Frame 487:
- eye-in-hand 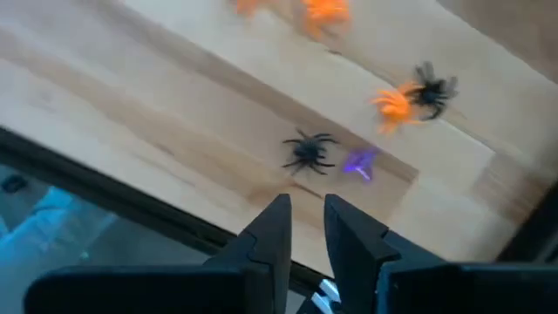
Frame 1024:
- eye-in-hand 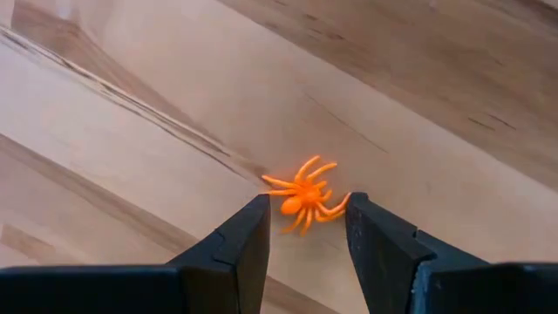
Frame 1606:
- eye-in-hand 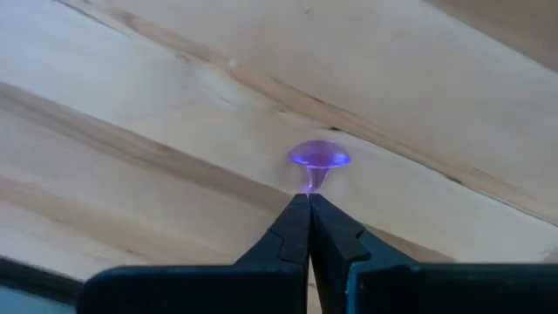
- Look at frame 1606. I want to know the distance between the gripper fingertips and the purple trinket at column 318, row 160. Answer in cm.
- 2.1 cm
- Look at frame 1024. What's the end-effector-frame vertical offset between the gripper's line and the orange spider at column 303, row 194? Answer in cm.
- up by 0.6 cm
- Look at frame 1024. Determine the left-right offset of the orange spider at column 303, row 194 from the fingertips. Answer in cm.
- left by 0.3 cm
